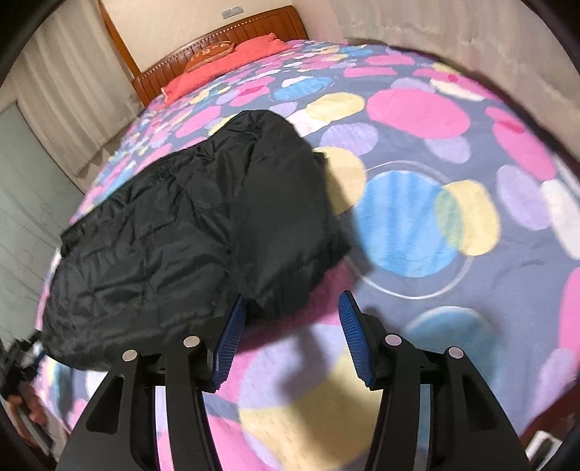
> Depth-wise, which is further back, pixel <245, 243> or pixel <185, 233>?
Pixel <185, 233>.
> Need depth of pixel <229, 405> from the camera. Give it in centimeters.
12.1 centimetres.
> How far away from the viewer does pixel <280, 388> sit in centimeters?
12.0 centimetres.
